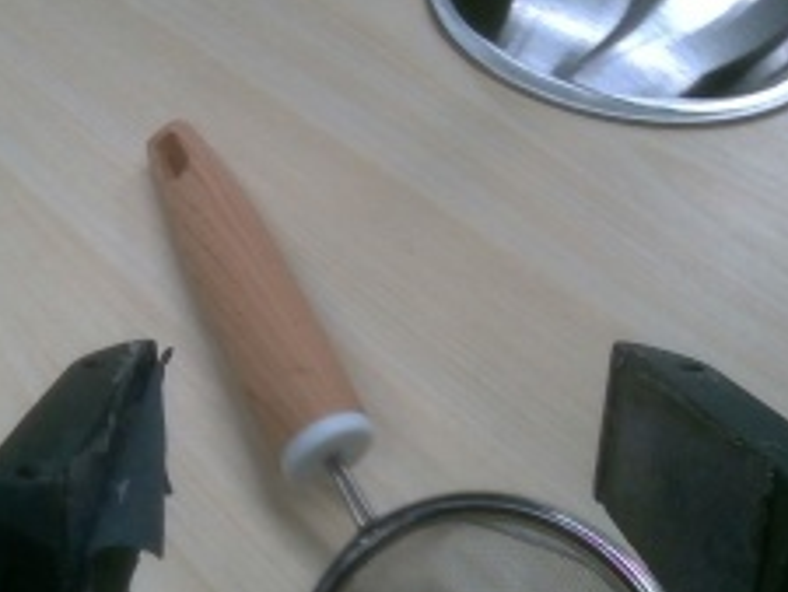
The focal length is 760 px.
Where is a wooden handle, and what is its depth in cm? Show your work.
Pixel: (257, 299)
Edges: (205, 322), (294, 280)
Size in the image = √((294 - 205)² + (322 - 280)²) = 98 px
Physical size ≈ 2.3 cm
Distance from the camera = focal length · physical size / size in the image = 760 · 2.3 / 98 = 17.8 cm
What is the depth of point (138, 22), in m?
0.273
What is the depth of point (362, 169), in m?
0.228
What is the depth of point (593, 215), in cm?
21.7
